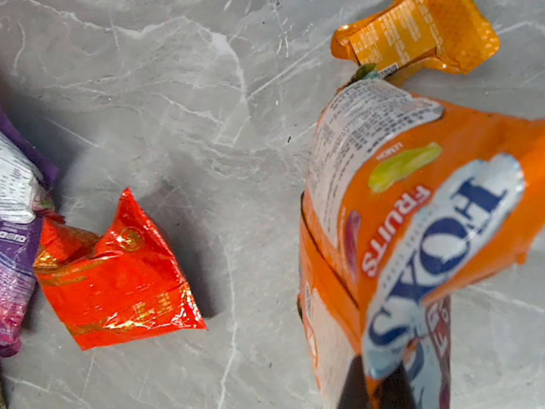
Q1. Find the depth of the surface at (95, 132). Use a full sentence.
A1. The estimated depth of the surface at (95, 132) from the camera is 13.0 in.

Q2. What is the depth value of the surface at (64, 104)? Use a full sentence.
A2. Along the camera's viewing axis, the surface at (64, 104) is 13.6 in out.

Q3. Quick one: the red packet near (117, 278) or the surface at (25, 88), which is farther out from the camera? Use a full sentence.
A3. In this photo, of the surface at (25, 88) and the red packet near (117, 278), the more distant one is the surface at (25, 88).

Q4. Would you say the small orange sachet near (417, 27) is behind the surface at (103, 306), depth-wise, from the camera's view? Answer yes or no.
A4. No

